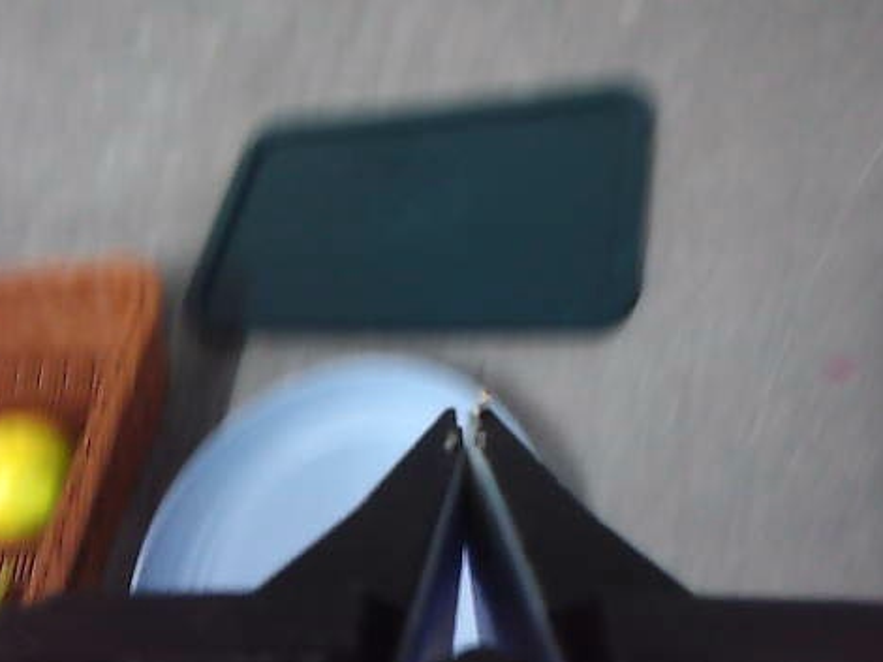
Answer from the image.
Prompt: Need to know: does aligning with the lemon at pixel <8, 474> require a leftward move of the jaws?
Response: Yes.

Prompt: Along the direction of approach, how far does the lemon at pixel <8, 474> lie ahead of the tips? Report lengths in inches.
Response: About 9.8 in.

